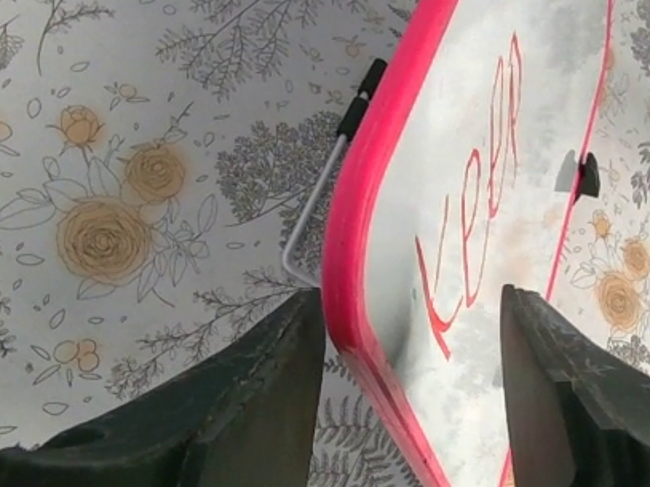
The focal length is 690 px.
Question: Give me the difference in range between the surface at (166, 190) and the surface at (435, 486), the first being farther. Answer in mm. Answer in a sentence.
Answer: The depth gap between the surface at (435, 486) and the farther surface at (166, 190) is 132 mm.

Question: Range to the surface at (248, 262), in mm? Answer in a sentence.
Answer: Along the camera's viewing axis, the surface at (248, 262) is 347 mm out.

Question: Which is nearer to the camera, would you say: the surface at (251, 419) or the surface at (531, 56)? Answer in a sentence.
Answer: When the surface at (251, 419) and the surface at (531, 56) are compared by distance to the camera, the closer is the surface at (251, 419).

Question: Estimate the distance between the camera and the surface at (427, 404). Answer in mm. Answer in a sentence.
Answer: The range from the camera to the surface at (427, 404) is 179 mm.

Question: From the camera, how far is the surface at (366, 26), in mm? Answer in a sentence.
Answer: In camera coordinates, the surface at (366, 26) has a depth of 423 mm.

